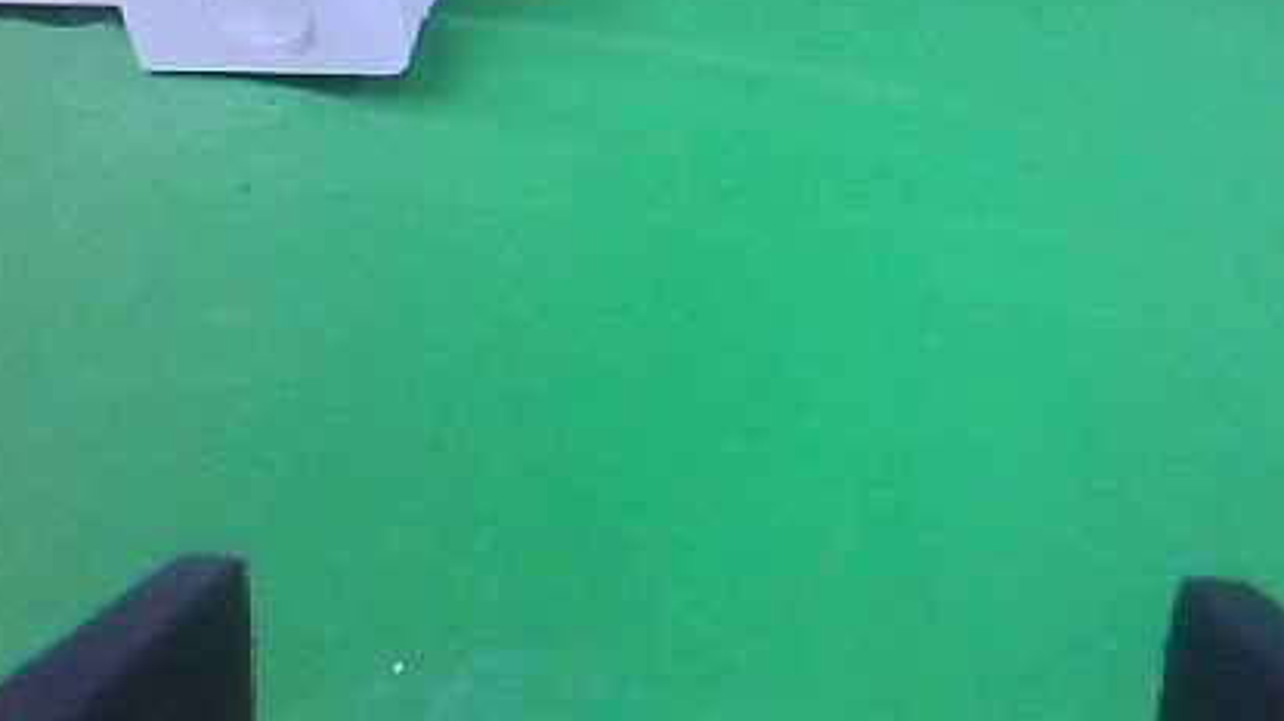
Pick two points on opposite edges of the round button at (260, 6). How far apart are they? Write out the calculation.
True span ≈ 3.4 cm
Endpoints: (205, 6), (310, 6)
Span in pixels = 310 - 205 = 105 px
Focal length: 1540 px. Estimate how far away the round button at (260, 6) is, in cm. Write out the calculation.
Distance = focal length · true span / span in pixels = 1540 · 3.4 / 105 = 49.9 cm
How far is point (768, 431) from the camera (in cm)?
44.3
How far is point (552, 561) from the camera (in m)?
0.414
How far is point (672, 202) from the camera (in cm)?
50.7
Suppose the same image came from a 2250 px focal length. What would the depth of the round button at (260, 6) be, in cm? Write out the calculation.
Distance = focal length · true span / span in pixels = 2250 · 3.4 / 105 = 72.9 cm
